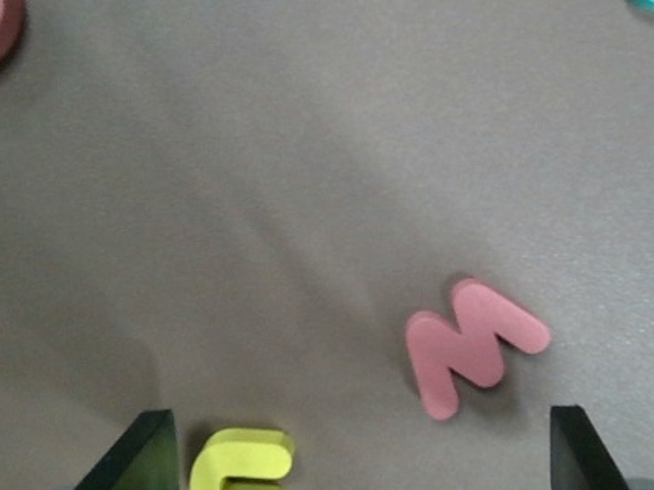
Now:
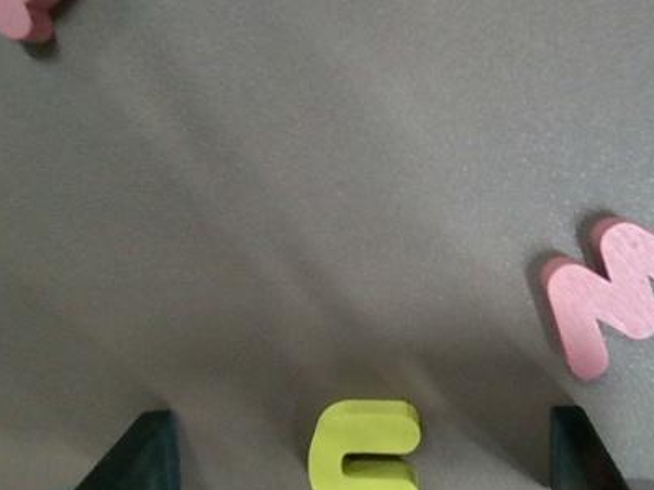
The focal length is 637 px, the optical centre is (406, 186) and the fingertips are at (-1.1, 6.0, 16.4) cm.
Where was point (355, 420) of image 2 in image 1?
[235, 447]
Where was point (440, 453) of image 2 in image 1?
[311, 479]
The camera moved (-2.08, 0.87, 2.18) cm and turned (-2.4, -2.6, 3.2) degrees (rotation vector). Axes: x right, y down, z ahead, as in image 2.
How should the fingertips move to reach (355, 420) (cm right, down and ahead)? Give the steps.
Match in image 1: (235, 447)
Lens distortion: small
With the camera's turn undone = (235, 447) rotated by (2.4, 2.6, -3.2) degrees = (282, 422)
Shift in x = 282 - 355 = -73 px
Pixels from centre = 282 - 406 = -124 px
Depth = (focal length × move right - pixels from centre × move ahead) / shift = (637 × (-2.08) - (-124) × 2.18) / (-73) = (-1324.96 - (-270.32)) / (-73) = -1054.64 / (-73) = 14.4 cm
Right of the camera = (x - centre x) × depth / focal length = (355 - 406) × 14.4 / 637 = -1.2 cm
Down from the camera = (y - centre y) × depth / focal length = (420 - 186) × 14.4 / 637 = 5.3 cm
Offset = (right, down, depth) - fingertips = (-1.2, 5.3, 14.4) - (-1.1, 6.0, 16.4) = (-0.1, -0.7, -2.0) cm
Between the fingers? yes
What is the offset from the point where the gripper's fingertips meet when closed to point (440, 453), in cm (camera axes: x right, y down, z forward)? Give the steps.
Match in image 1: (311, 479)
Lens distortion: small
With the camera's turn undone = (311, 479) rotated by (2.4, 2.6, -3.2) degrees = (357, 450)
Shift in x = 357 - 440 = -83 px
Pixels from centre = 357 - 406 = -49 px
Depth = (focal length × move right - pixels from centre × move ahead) / shift = (637 × (-2.08) - (-49) × 2.18) / (-83) = (-1324.96 - (-106.82)) / (-83) = -1218.14 / (-83) = 14.7 cm
Right of the camera = (x - centre x) × depth / focal length = (440 - 406) × 14.7 / 637 = 0.8 cm
Down from the camera = (y - centre y) × depth / focal length = (453 - 186) × 14.7 / 637 = 6.2 cm
Offset = (right, down, depth) - fingertips = (0.8, 6.2, 14.7) - (-1.1, 6.0, 16.4) = (1.9, 0.2, -1.7) cm
Between the fingers? yes
